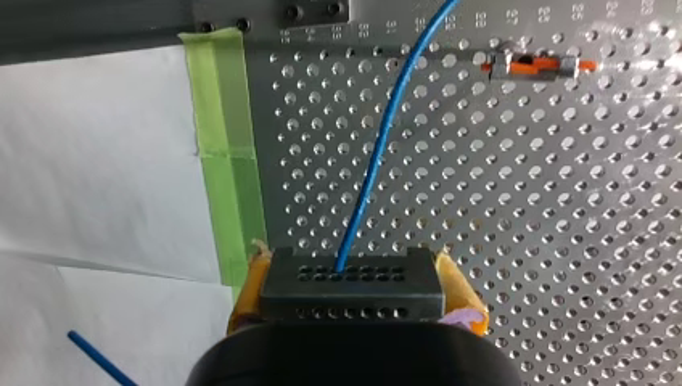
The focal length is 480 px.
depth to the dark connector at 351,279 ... 11.4 centimeters.
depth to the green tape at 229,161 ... 40.2 centimeters.
